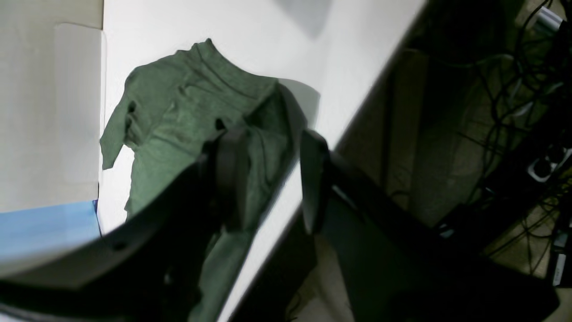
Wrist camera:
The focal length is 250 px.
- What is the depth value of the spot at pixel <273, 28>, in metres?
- Around 0.184 m.
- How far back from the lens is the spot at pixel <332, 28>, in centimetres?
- Around 14.7 cm.
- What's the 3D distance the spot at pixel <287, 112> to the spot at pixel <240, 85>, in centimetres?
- Around 6.6 cm.
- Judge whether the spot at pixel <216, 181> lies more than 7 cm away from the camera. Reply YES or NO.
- YES.
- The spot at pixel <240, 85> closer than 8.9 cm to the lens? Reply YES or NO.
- NO.
